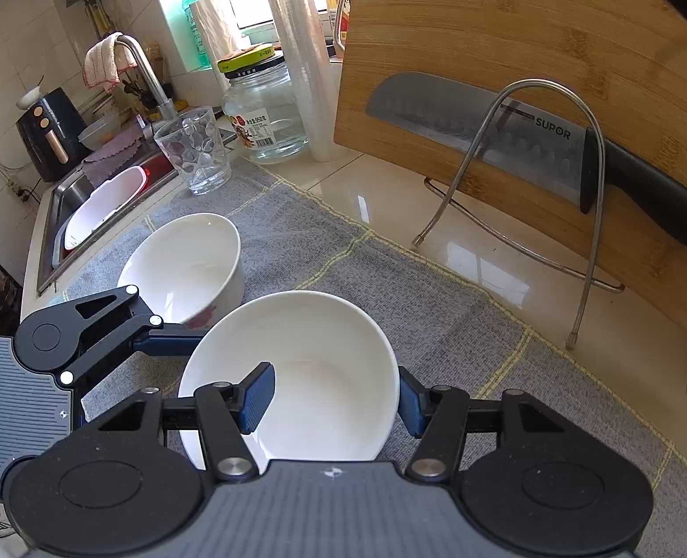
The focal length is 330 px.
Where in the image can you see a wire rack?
(598, 216)

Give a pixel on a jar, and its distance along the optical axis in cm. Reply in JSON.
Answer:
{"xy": [265, 116], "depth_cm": 34.9}

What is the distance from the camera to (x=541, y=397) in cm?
16.7

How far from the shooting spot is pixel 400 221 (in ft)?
0.941

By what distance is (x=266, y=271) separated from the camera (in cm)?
27.1

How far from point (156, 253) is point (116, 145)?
88.2 centimetres

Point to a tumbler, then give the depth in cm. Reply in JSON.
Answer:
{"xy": [194, 152], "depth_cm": 34.5}

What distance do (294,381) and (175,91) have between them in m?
0.978

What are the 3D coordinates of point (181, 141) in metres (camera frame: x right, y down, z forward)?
(-0.188, -0.163, 0.328)

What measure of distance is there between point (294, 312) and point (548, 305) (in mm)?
179

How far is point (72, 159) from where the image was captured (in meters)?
0.748

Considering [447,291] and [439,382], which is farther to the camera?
[447,291]

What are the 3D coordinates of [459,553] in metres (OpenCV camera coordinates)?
(0.017, 0.040, 0.033)

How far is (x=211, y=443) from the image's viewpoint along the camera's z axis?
0.197 ft

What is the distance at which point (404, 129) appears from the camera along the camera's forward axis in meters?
0.229

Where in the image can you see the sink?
[53,222]

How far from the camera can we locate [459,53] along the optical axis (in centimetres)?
17.4

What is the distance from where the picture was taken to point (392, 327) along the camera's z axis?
220 mm

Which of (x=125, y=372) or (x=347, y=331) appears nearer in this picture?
(x=347, y=331)

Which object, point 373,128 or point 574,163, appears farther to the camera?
point 373,128

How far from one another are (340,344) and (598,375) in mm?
176
